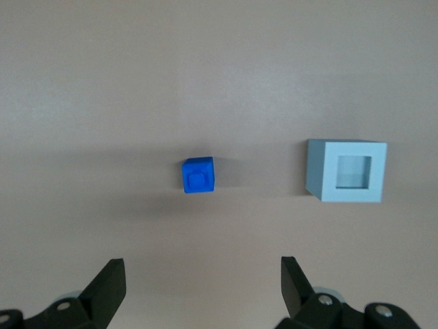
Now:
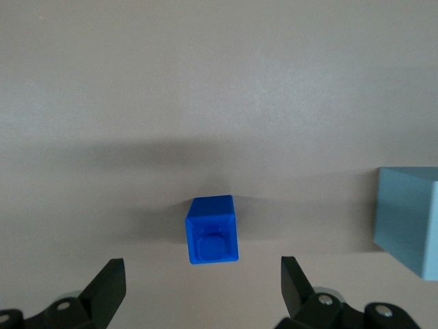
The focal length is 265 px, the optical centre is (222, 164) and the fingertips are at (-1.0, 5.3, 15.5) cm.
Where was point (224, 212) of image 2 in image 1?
[205, 161]
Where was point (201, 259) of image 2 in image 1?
[191, 189]
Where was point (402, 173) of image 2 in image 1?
[316, 141]
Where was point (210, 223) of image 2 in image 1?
[196, 168]
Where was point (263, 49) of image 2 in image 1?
[232, 61]
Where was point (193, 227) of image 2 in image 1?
[186, 169]
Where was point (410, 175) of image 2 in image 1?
[319, 141]
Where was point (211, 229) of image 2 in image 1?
[197, 170]
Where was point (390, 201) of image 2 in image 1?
[312, 160]
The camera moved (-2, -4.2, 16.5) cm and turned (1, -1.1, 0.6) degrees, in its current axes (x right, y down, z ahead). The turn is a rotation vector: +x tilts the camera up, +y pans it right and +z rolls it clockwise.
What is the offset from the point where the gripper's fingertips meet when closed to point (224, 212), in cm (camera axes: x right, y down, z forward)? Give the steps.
Same point in image 1: (205, 161)
Lens distortion: small
Corrected for the turn = (205, 161) rotated by (-1, 1.1, -0.6) degrees = (210, 166)
Parallax in y = 166 − 212 = -46 px
Pixels from centre = 166 − 164 = 2 px
Depth = (focal length × move down − pixels from centre × move ahead) / parallax = (265 × (-4.2) − 2 × 16.5) / (-46) = (-1113 − 33) / (-46) = -1146 / (-46) = 24.9 cm
Right of the camera = (x − centre x) × depth / focal length = (224 − 222) × 24.9 / 265 = 0.2 cm
Down from the camera = (y − centre y) × depth / focal length = (212 − 164) × 24.9 / 265 = 4.5 cm
From the fingertips = (right, down, depth) − fingertips = (0.2, 4.5, 24.9) − (-1.0, 5.3, 15.5) = (1.2, -0.8, 9.4) cm
Between the fingers? no
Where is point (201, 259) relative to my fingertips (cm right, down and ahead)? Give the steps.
Same point in image 1: (191, 189)
Lens distortion: small
Corrected for the turn = (191, 189) rotated by (-1, 1.1, -0.6) degrees = (196, 194)
Parallax in y = 194 − 259 = -65 px
Pixels from centre = 194 − 164 = 30 px
Depth = (focal length × move down − pixels from centre × move ahead) / parallax = (265 × (-4.2) − 30 × 16.5) / (-65) = (-1113 − 495) / (-65) = -1608 / (-65) = 24.7 cm
Right of the camera = (x − centre x) × depth / focal length = (201 − 222) × 24.7 / 265 = -2.0 cm
Down from the camera = (y − centre y) × depth / focal length = (259 − 164) × 24.7 / 265 = 8.9 cm
From the fingertips = (right, down, depth) − fingertips = (-2.0, 8.9, 24.7) − (-1.0, 5.3, 15.5) = (-1.0, 3.6, 9.2) cm
Between the fingers? no
